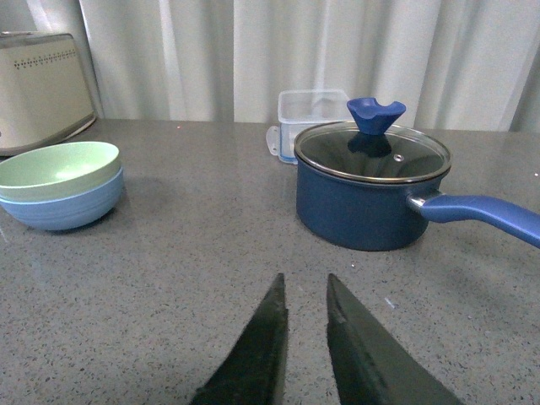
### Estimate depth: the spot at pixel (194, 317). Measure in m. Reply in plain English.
0.28 m.

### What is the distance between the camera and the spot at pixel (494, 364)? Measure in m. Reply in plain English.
Approximately 0.24 m.

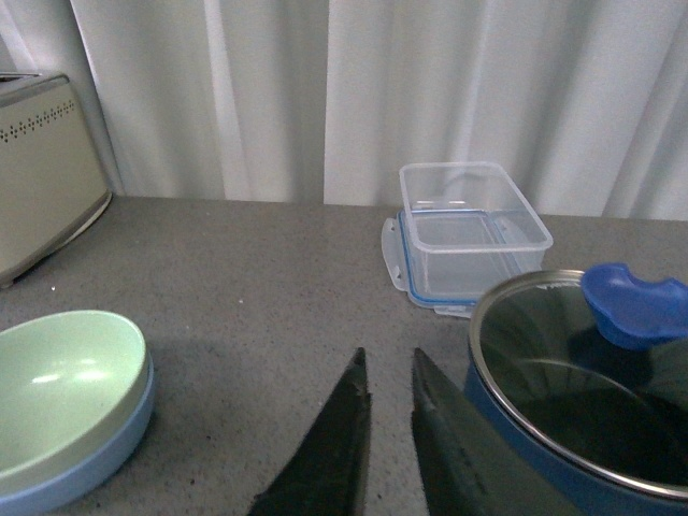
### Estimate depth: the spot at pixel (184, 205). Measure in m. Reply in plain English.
0.63 m.

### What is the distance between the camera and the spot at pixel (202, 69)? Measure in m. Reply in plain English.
Approximately 0.53 m.

